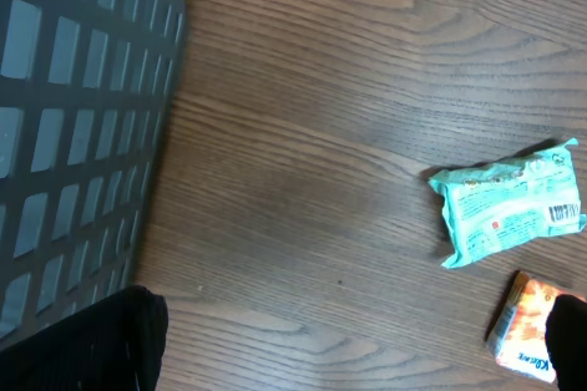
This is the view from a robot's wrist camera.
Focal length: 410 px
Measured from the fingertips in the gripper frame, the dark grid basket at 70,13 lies 4 in to the left, 2 in up and 4 in forward.
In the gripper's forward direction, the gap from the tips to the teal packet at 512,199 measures 8 in.
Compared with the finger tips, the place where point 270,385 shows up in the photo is lower.
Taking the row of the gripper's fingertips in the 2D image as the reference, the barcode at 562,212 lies above it.
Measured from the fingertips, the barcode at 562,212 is 11 in away.
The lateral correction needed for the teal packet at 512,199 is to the right.
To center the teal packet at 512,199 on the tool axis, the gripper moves 5 in to the right and 3 in down.
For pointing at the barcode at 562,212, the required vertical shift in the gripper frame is down.
